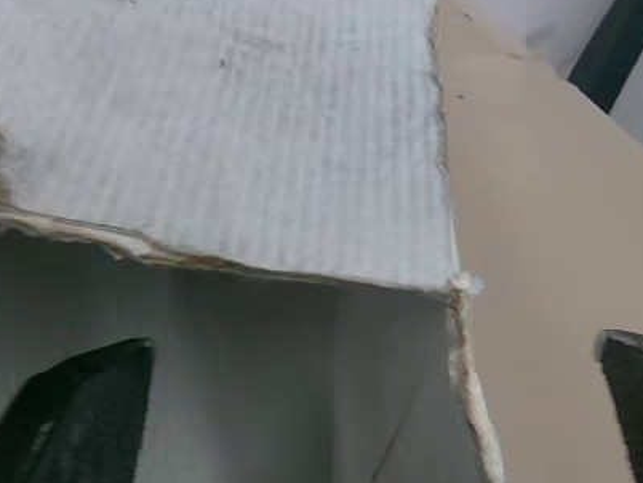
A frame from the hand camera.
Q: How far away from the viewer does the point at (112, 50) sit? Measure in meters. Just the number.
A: 0.097
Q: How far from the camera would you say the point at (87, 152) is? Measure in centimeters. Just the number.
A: 8.2
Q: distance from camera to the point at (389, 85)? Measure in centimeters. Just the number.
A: 9.9
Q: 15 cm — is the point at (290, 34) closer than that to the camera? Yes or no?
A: Yes.
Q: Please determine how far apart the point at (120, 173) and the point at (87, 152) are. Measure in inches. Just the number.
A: 0.2
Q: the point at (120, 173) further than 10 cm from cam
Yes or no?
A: No.
